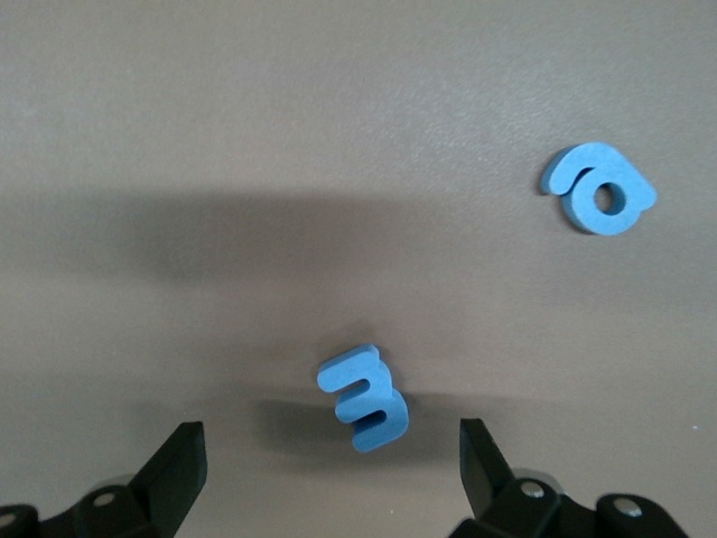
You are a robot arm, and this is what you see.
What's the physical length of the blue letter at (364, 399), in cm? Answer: 3.7 cm
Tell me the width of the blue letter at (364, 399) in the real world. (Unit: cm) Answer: 2.4 cm
